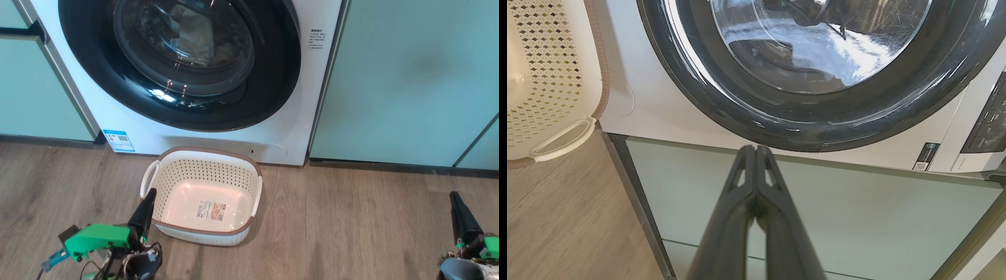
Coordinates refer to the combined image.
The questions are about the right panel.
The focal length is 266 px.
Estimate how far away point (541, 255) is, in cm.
49.3
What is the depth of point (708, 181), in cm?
61.0
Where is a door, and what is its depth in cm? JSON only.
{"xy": [952, 62], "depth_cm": 32.9}
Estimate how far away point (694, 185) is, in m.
0.630
